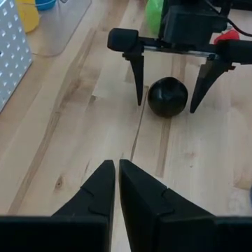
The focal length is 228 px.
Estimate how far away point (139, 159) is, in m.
0.308
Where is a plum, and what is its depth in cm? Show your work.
Position in the image: (167, 98)
Edge pixels: (148, 97), (188, 97)
Apparent size = 188 − 148 = 40 px
True size ≈ 5.5 cm
Depth = focal length × true size ÷ apparent size = 228 × 5.5 ÷ 40 = 31.4 cm
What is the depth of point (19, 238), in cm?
3.5
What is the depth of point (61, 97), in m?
0.371
